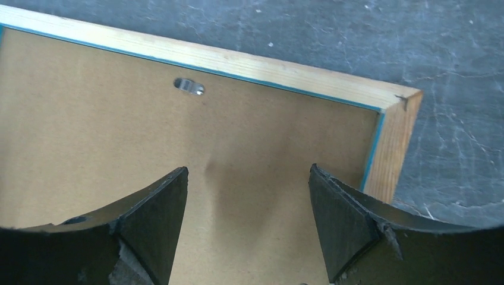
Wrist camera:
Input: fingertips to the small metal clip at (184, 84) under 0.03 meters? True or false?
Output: false
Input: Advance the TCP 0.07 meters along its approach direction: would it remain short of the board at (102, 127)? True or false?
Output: false
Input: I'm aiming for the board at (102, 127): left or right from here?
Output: Going by the photo, left.
